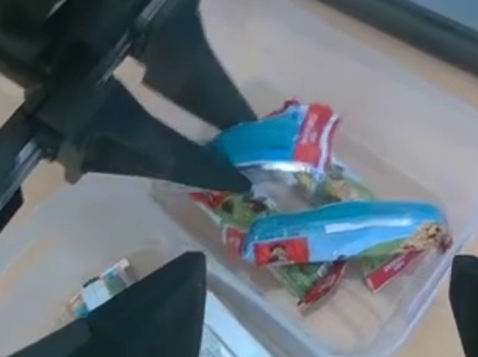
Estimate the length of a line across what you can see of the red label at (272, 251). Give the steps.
Real span ≈ 2.9 cm
Edges: (254, 253), (307, 249)
Span in pixels = √((307 - 254)² + (253 - 249)²) = 53 px
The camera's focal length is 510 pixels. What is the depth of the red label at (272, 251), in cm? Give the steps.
Depth = focal length × real span / span in pixels = 510 × 2.9 / 53 = 27.9 cm
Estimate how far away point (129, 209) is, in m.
0.330
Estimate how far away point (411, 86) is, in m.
0.353
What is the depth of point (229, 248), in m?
0.314
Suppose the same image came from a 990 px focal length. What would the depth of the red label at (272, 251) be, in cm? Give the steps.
Depth = focal length × real span / span in pixels = 990 × 2.9 / 53 = 54.2 cm
